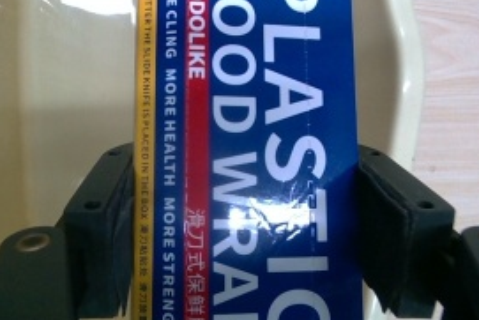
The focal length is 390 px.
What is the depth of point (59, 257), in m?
0.061
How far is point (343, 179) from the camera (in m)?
0.090
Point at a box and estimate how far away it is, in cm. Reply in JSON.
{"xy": [246, 289], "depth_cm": 8.5}
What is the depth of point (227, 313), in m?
0.084
